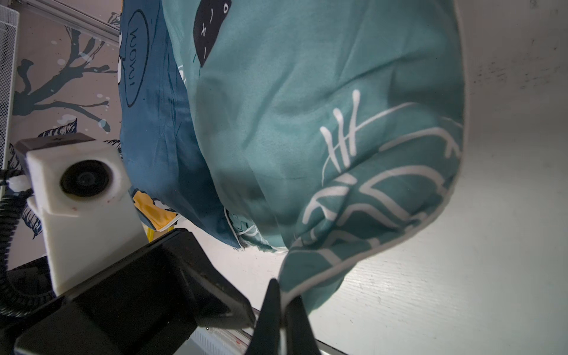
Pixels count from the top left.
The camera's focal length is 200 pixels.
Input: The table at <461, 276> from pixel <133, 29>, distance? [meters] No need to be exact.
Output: About 0.62 meters apart.
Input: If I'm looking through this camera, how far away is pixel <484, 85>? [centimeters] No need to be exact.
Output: About 18 centimeters.
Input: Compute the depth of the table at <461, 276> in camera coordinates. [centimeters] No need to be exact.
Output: It's roughly 19 centimeters from the lens.
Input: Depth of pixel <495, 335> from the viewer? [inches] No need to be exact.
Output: The depth is 7 inches.
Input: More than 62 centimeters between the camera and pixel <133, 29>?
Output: No.
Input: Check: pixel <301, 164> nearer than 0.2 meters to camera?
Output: Yes.
